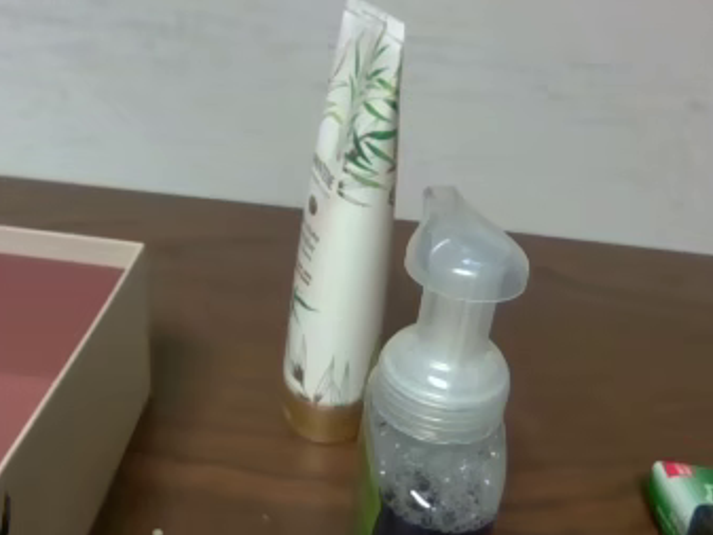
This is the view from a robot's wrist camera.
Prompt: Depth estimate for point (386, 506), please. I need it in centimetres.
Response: roughly 20.3 centimetres

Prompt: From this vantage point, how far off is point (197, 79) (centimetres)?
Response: roughly 57.9 centimetres

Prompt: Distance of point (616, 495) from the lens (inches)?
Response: roughly 13.7 inches

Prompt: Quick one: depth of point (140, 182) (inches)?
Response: roughly 24.4 inches

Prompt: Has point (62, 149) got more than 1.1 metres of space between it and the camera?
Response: no

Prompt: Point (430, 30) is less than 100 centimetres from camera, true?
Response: yes

